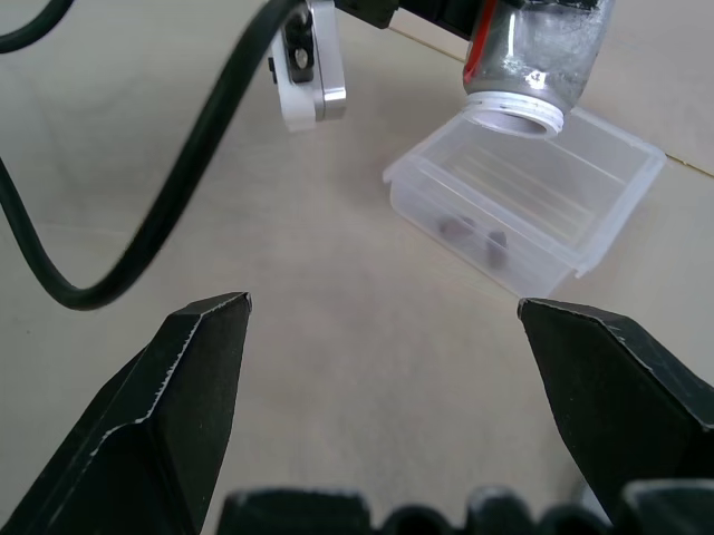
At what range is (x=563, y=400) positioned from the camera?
0.278 feet

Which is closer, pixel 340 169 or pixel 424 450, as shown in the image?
pixel 424 450

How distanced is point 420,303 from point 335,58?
0.116 m

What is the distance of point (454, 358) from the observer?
0.194 metres

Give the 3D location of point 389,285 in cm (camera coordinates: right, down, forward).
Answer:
(1.8, 0.9, 21.3)

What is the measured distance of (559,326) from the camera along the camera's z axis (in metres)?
0.086

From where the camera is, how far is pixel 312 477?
16.0 centimetres

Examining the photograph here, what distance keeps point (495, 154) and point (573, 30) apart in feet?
0.374

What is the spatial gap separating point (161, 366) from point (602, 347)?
7.1cm

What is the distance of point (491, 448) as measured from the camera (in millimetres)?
172

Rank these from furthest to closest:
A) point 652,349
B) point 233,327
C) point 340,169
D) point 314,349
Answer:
point 340,169, point 314,349, point 233,327, point 652,349

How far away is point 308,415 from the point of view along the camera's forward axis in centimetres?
17.3

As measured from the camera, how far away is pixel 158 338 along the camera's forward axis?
7.0 centimetres

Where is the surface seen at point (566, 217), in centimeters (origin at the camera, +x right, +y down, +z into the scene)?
(12.2, -2.8, 24.9)

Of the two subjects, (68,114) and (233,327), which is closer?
(233,327)

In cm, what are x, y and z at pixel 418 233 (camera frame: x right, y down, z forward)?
(3.5, -1.8, 23.4)

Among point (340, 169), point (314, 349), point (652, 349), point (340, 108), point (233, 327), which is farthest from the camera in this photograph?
point (340, 169)

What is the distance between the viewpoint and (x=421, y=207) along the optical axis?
0.750 feet

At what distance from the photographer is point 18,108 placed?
257 millimetres

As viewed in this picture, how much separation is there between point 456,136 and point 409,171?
0.203 feet

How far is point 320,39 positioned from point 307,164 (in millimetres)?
122

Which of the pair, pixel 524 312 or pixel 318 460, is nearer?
pixel 524 312
